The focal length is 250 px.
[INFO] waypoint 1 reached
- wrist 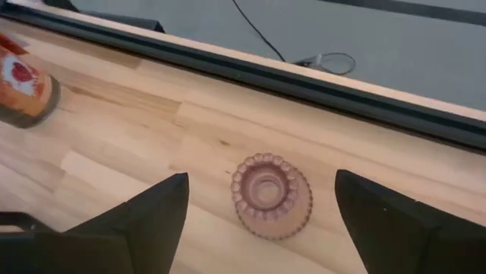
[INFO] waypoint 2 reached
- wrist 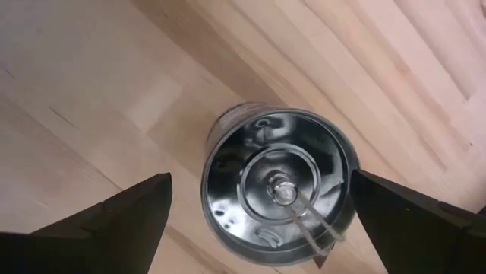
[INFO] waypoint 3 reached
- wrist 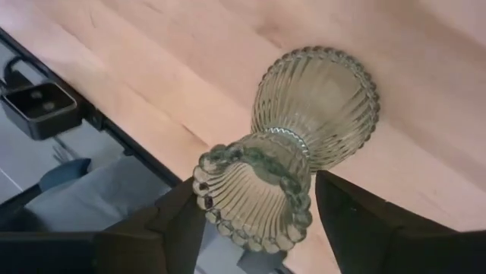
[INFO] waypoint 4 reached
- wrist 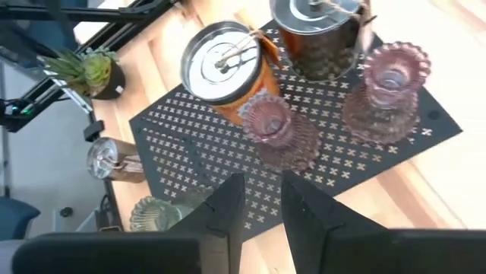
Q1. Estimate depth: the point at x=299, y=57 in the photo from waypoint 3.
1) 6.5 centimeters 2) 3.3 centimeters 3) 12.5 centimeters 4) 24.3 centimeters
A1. 3)

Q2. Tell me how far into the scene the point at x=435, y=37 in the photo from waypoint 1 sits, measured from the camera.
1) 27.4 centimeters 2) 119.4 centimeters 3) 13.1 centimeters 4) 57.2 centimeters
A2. 2)

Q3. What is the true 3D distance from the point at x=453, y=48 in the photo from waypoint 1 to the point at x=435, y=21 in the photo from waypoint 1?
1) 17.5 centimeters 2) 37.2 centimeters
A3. 1)

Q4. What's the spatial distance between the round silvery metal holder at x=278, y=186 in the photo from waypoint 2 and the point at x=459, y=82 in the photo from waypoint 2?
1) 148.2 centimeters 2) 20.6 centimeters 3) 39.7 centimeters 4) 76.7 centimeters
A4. 2)

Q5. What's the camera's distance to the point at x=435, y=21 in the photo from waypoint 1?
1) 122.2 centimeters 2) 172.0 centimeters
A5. 1)

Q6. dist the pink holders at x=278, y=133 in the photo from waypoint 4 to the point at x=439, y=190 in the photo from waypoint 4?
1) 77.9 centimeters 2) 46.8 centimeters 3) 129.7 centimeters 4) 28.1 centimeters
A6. 4)

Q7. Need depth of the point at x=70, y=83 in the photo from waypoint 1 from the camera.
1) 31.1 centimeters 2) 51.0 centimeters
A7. 1)

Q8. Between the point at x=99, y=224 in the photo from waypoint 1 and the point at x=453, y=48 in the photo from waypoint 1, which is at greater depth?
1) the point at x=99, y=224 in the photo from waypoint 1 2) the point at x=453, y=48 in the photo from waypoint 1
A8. 2)

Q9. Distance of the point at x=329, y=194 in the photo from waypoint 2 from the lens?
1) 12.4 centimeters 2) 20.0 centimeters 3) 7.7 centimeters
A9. 1)

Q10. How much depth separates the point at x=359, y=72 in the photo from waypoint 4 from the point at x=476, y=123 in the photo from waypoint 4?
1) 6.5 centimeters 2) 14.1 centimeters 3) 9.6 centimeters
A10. 1)

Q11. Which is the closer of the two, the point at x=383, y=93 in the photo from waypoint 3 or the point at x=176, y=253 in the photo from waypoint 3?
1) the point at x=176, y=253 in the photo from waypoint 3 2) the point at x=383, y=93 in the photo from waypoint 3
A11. 1)

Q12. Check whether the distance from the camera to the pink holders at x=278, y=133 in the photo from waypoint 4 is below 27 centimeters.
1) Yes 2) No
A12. 1)

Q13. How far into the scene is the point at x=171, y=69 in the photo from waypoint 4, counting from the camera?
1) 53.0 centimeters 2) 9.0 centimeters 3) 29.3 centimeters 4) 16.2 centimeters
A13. 1)

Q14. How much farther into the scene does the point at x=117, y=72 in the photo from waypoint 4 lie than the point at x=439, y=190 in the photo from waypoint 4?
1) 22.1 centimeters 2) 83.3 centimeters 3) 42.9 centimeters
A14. 1)

